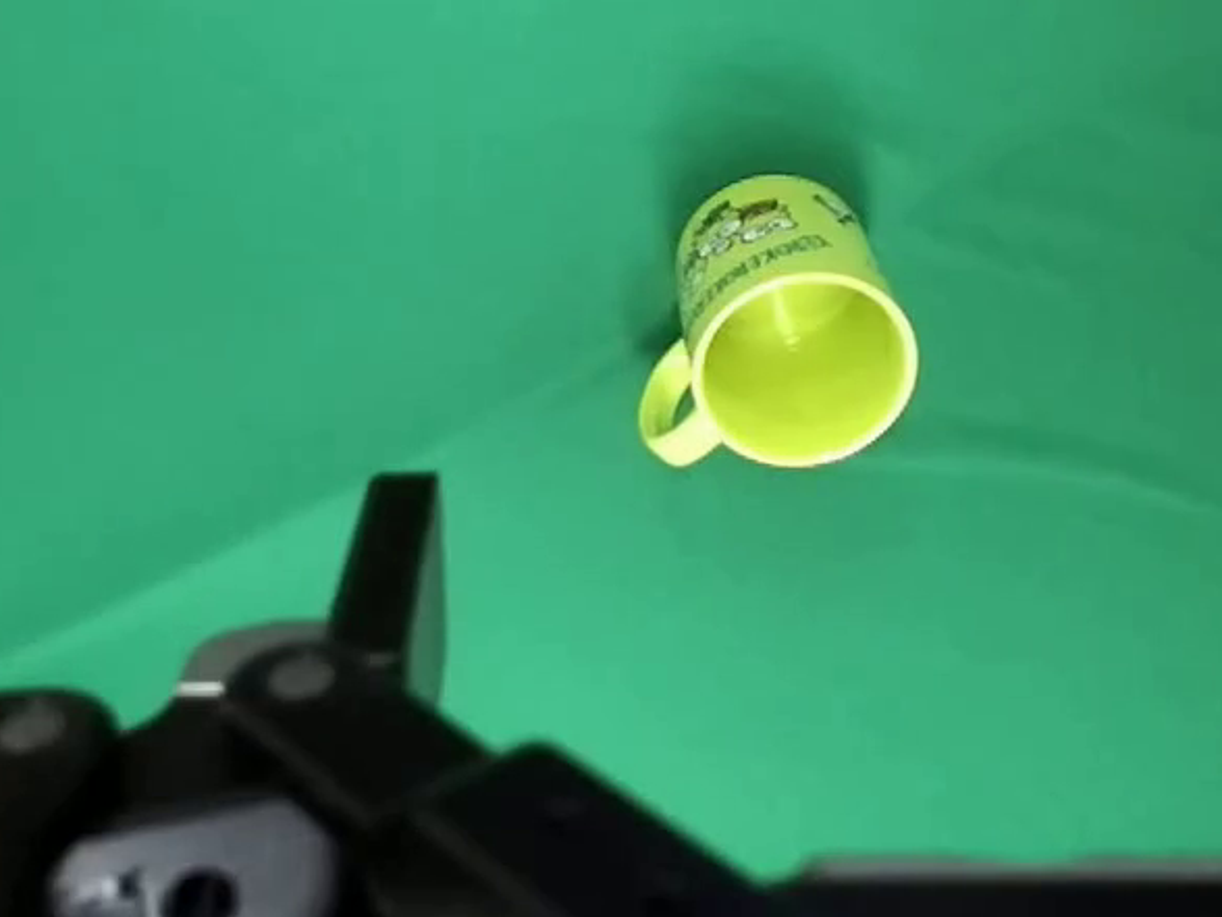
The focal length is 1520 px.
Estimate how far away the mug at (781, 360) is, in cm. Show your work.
Real size ≈ 12.0 cm
Edges: (777, 466), (789, 175)
Apparent size = √((789 − 777)² + (466 − 175)²) = 291 px
Distance = focal length × real size ÷ apparent size = 1520 × 12.0 ÷ 291 = 62.7 cm
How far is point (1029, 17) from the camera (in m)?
0.613
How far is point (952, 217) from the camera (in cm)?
65.6
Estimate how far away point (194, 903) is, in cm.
11.3
